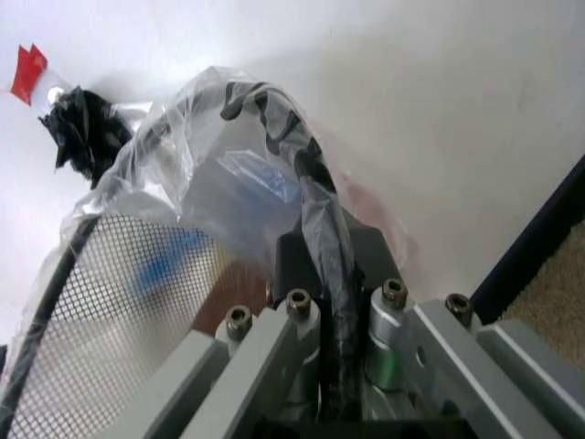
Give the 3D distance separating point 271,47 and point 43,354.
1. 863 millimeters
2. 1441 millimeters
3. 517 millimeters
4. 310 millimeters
4. 310 millimeters
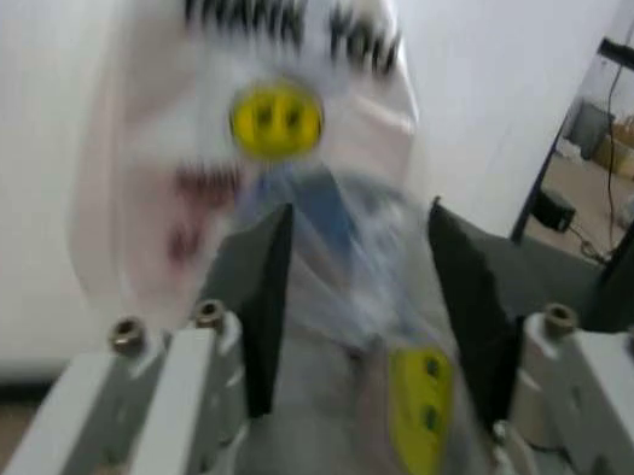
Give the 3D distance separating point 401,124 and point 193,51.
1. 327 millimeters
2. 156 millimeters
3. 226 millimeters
3. 226 millimeters
